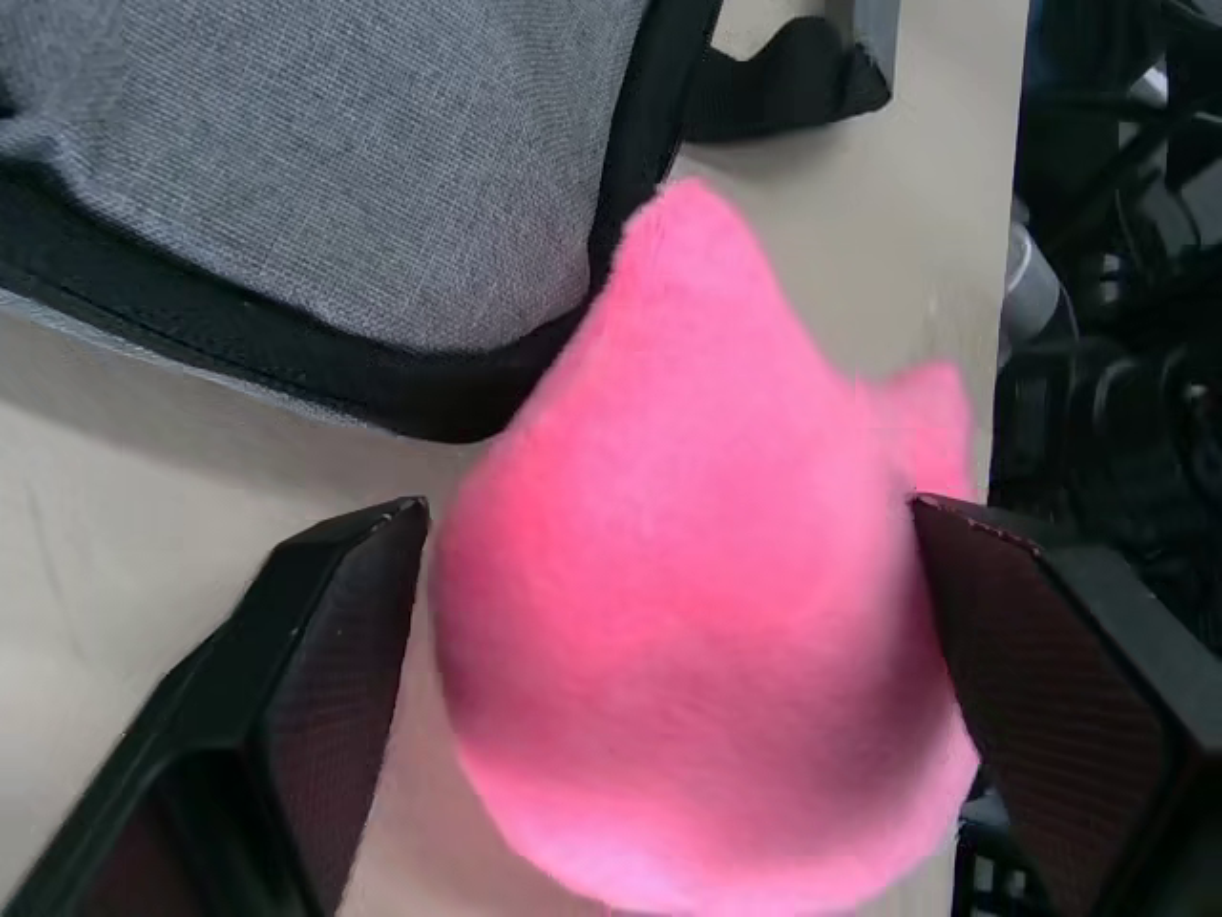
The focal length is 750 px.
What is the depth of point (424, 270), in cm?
10.1
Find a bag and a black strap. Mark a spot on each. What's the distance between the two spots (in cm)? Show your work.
Bag: pixel (340, 209), depth ≈ 9.6 cm
Black strap: pixel (808, 81), depth ≈ 19.0 cm
Gap across the image ≈ 10.8 cm
Depth gap = 19.0 - 9.6 = 9.4 cm
Straight-line distance = √(gap across the image² + depth gap²) = √(10.8² + 9.4²) = 14.3 cm
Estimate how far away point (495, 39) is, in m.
0.10
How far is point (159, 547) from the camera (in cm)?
11.4
